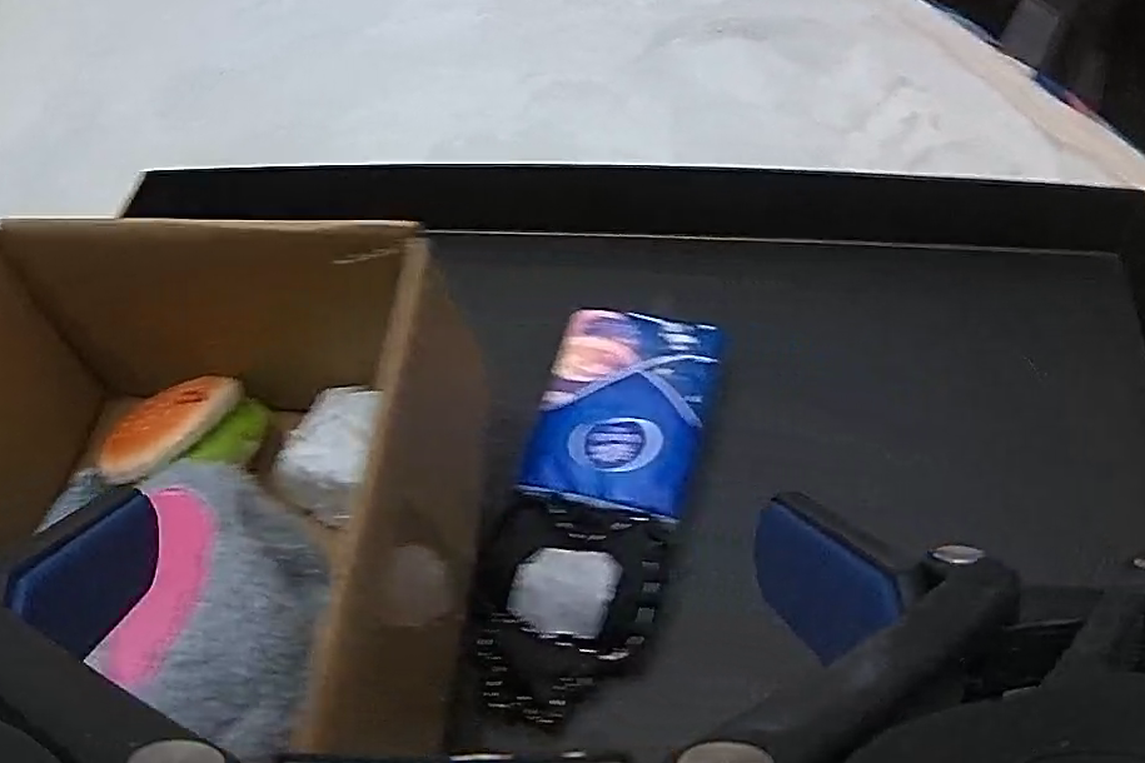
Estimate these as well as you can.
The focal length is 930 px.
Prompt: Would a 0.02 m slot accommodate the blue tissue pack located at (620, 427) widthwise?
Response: Nope

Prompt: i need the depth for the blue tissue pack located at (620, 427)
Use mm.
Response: 256 mm

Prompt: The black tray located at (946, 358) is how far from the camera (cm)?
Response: 26.7 cm

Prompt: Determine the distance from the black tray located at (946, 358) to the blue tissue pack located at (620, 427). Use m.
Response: 0.112 m

